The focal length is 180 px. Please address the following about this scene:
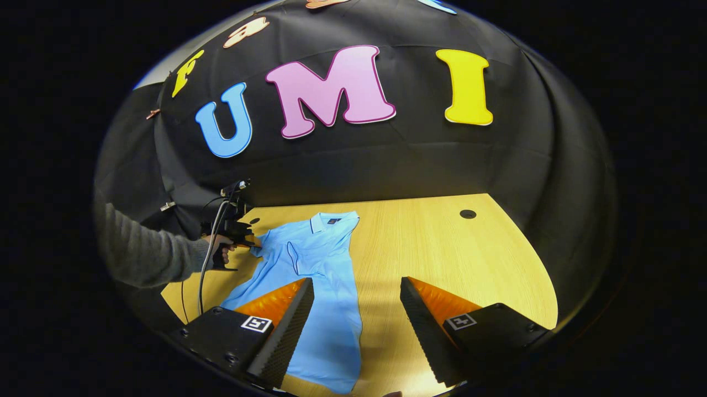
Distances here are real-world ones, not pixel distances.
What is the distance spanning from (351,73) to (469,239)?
0.574 metres

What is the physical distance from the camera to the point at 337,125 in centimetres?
47.9

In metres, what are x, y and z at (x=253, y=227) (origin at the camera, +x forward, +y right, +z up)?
(0.651, -0.419, -0.115)

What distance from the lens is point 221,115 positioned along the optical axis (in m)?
0.453

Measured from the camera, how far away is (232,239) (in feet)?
1.170

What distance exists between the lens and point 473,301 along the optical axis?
0.200 m

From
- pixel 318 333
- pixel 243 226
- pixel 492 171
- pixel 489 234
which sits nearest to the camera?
pixel 318 333

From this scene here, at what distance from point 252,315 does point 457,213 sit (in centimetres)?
52.8

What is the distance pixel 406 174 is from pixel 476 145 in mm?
263

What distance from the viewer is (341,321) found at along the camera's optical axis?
236 mm

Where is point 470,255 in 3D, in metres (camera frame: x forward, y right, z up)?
(0.300, 0.245, -0.123)

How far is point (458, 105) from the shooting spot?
364mm

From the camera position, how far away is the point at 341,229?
0.519 metres

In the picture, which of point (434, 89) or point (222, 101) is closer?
point (434, 89)

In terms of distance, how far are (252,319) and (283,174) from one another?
0.637 meters

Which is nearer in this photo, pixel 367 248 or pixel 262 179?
pixel 367 248

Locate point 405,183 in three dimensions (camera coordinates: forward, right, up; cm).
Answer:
(57.5, 17.3, 7.6)

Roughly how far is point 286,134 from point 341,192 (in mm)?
308

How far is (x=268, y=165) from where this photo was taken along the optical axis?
1.989ft

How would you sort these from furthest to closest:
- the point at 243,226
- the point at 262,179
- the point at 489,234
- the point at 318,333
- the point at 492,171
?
the point at 262,179 > the point at 492,171 > the point at 243,226 > the point at 489,234 > the point at 318,333

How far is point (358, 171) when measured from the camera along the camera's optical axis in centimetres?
57.7

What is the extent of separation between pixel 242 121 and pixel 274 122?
13.9 cm

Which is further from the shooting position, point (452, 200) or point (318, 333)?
point (452, 200)
